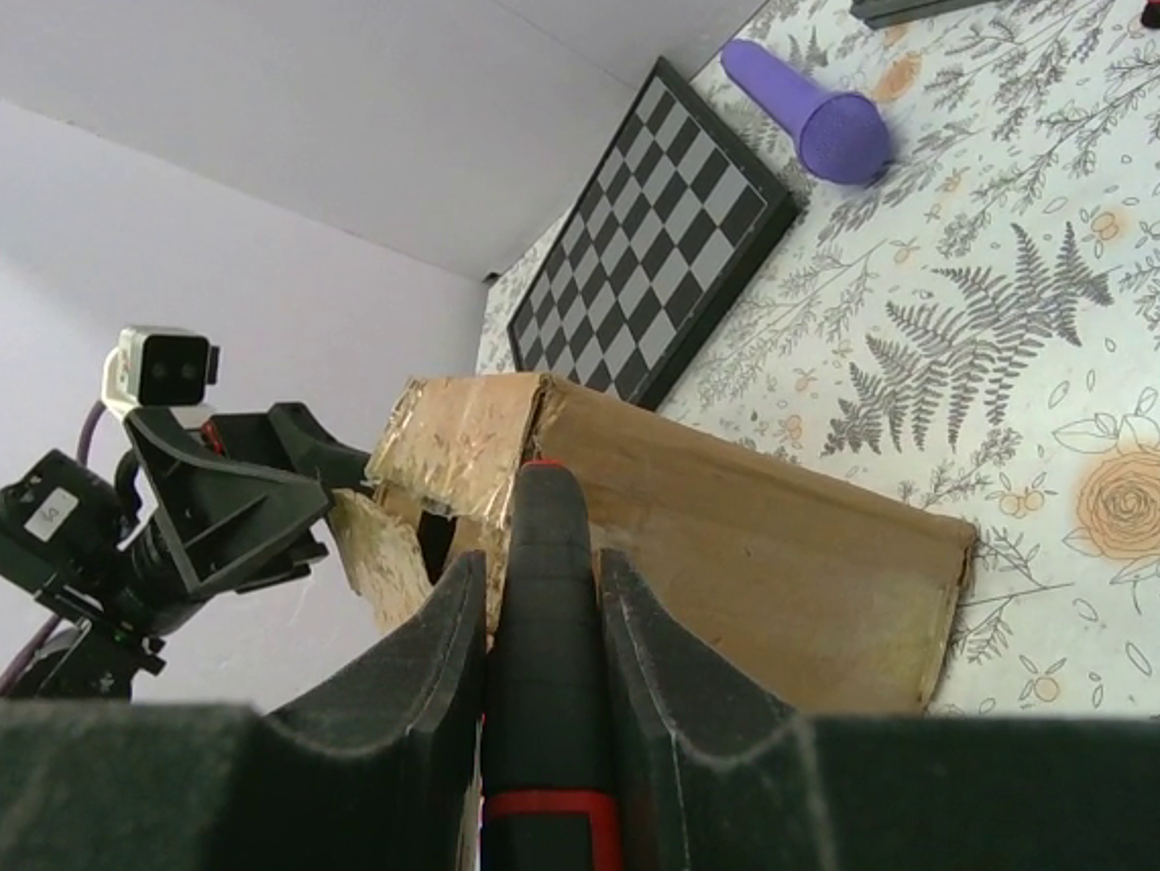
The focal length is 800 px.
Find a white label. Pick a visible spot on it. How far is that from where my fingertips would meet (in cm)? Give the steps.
Where the fingertips would meet: at (548, 571), depth ~ 14.9 cm
White label: at (60, 501), depth ~ 42.6 cm
Ahead = object depth - fingertip depth = 42.6 - 14.9 = 27.7 cm
Right of the fingertips ~ -26.6 cm
Down from the fingertips ~ -0.2 cm
Straight-line distance = sqrt(ahead**2 + right**2 + down**2) = sqrt(27.7**2 + (-26.6)**2 + (-0.2)**2) = 38.4 cm
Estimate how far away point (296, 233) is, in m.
0.994
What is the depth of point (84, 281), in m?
0.854
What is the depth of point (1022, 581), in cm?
32.3
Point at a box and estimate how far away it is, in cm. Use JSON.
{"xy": [815, 581], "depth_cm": 30.5}
